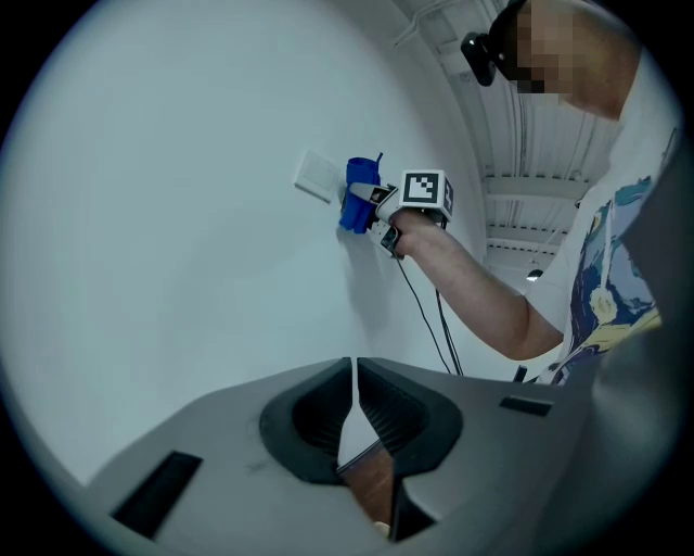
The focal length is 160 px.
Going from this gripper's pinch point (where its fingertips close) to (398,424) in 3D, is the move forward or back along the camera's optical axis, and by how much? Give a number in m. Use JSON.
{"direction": "back", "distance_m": 0.048}

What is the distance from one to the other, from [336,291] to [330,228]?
149 mm

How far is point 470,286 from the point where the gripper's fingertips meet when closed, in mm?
215

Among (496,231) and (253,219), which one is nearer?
(253,219)

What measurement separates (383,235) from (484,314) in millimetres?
216

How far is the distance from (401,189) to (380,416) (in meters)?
0.29

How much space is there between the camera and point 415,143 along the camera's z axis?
0.56m

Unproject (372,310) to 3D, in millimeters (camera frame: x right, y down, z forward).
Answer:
(74, 102, 494)

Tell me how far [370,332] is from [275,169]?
0.49 meters

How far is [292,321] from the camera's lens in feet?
1.05

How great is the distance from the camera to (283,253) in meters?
0.29

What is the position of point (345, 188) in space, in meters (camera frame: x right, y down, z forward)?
(-0.007, -0.214, 0.367)

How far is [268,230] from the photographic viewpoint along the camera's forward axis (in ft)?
0.89

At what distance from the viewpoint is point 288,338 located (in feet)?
1.05

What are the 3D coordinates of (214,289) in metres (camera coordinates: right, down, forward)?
(-0.216, 0.020, 0.221)

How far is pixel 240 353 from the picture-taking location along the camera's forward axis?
0.834 feet

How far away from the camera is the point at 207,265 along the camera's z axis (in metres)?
0.21

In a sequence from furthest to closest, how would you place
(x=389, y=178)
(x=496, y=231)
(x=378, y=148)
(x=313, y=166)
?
(x=496, y=231), (x=389, y=178), (x=378, y=148), (x=313, y=166)

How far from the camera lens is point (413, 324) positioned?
28.22 inches

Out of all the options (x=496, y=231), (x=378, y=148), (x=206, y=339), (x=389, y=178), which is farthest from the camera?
(x=496, y=231)

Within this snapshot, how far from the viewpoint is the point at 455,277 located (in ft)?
0.75

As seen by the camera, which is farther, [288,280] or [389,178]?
[389,178]

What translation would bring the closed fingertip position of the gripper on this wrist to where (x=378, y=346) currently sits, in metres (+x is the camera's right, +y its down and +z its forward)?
(0.100, 0.195, 0.437)

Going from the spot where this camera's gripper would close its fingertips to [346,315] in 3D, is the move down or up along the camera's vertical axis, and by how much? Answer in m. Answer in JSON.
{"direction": "down", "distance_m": 0.048}

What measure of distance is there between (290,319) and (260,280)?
100 mm

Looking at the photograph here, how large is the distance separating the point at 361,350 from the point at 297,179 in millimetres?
484

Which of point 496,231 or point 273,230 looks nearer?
point 273,230
